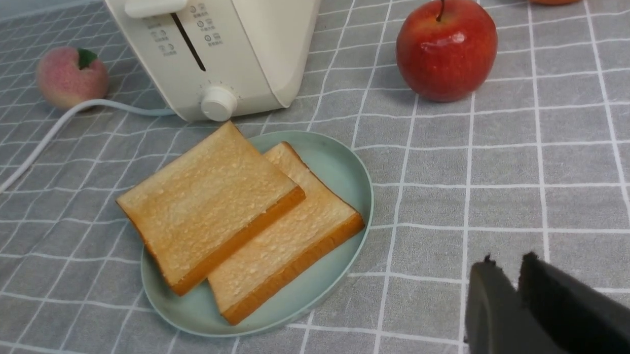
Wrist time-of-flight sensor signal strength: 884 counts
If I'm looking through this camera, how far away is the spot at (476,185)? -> 33 centimeters
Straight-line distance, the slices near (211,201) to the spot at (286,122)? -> 13 centimeters
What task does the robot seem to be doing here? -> It may be handling bread for the toaster, though the gripper isn't holding anything in view, so the task isn't certain.
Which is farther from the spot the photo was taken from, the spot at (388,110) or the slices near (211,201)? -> the spot at (388,110)
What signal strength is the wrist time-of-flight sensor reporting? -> 884 counts
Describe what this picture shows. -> A table with a grey checked cloth holds two slices of bread on a pale green plate, a white toaster-like appliance, a red apple and a peach-like fruit, with a dark gripper at the lower right.
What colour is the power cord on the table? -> The cord is white.
